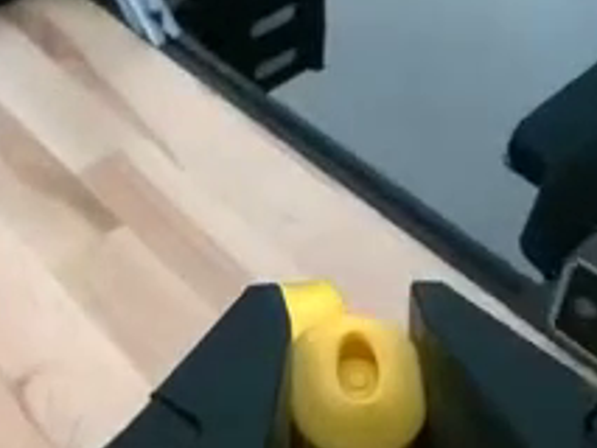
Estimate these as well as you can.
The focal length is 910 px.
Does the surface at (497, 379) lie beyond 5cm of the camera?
yep
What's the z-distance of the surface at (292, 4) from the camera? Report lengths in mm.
The depth is 754mm.
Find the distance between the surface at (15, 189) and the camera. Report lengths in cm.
I'd say 46.2cm.
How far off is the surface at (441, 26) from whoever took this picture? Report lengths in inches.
78.8in or so.
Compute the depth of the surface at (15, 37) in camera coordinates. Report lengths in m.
0.555m or so.
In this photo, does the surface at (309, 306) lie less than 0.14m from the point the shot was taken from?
yep
